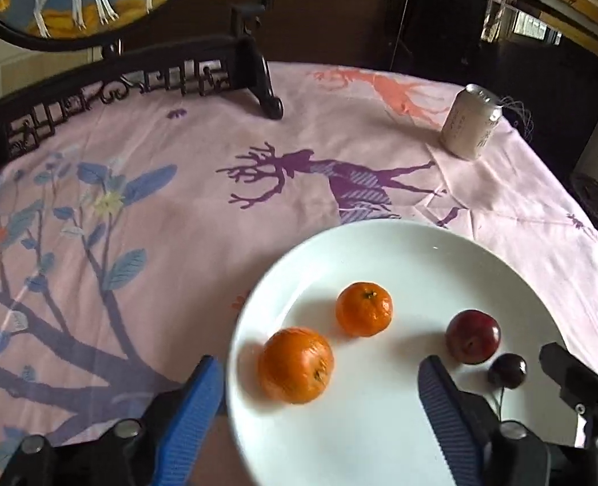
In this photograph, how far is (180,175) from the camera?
0.325 meters

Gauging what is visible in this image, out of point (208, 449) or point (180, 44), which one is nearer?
point (208, 449)

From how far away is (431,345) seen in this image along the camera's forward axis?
235mm

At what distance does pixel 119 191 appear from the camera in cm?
30.3

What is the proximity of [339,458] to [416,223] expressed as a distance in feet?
0.614

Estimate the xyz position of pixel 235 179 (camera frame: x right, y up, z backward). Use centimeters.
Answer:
(-6.1, 6.1, -32.9)

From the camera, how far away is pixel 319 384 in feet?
0.602

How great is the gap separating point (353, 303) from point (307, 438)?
9.0 centimetres

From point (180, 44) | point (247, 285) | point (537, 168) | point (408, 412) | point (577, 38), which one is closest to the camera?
point (408, 412)

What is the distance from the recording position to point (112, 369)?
0.663 ft

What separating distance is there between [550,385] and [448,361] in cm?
9.1

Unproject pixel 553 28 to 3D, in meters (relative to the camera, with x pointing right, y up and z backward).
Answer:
(0.875, 0.786, -0.821)

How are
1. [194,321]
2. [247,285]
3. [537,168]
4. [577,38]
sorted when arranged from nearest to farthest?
[194,321]
[247,285]
[537,168]
[577,38]

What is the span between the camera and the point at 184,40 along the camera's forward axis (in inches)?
14.04

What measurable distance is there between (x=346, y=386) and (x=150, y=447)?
16.4 cm

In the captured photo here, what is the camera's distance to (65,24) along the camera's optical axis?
25.6 cm

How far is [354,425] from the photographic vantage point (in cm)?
19.5

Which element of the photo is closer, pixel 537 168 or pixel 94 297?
pixel 94 297

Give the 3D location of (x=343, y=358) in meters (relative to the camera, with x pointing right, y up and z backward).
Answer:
(0.029, -0.076, -0.223)

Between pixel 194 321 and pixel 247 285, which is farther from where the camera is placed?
pixel 247 285

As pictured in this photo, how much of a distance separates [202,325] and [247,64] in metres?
0.338

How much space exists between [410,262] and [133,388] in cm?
22.5

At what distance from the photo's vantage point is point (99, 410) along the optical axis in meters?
0.183
